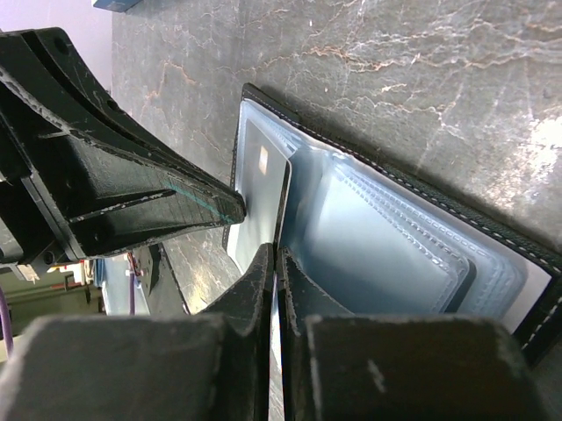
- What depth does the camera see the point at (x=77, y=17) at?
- ~52.7 centimeters
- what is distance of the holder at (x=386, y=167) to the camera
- ~10.9 centimeters
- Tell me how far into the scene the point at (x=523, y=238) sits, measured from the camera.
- ~8.0 centimeters
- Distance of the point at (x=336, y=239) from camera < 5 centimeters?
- no
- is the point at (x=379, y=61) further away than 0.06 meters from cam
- yes
